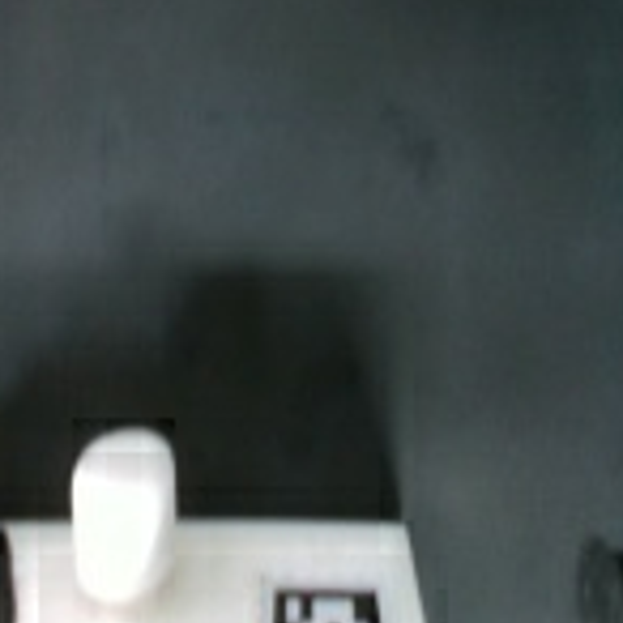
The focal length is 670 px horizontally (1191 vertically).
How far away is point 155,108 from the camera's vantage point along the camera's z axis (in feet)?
0.465

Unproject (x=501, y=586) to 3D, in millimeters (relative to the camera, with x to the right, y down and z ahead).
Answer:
(42, 35, 159)

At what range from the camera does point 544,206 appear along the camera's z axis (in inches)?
5.73

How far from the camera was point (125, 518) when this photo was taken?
125mm

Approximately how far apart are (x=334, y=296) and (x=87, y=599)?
6.3cm

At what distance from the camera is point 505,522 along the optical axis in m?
0.157

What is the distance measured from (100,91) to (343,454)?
70 mm

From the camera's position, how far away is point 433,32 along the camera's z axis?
0.458 feet

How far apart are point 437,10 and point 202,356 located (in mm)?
65

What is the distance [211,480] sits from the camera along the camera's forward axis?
15.5 cm

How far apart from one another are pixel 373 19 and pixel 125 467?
7.1cm

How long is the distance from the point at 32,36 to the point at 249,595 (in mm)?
81

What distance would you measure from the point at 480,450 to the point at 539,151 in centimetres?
3.9

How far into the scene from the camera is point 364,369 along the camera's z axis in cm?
15.1

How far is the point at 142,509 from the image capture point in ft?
0.411

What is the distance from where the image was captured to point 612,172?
0.144 meters

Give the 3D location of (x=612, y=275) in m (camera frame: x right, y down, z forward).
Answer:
(0.063, -0.005, 0.148)

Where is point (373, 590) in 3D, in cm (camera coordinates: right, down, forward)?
(1.2, 3.2, 14.2)
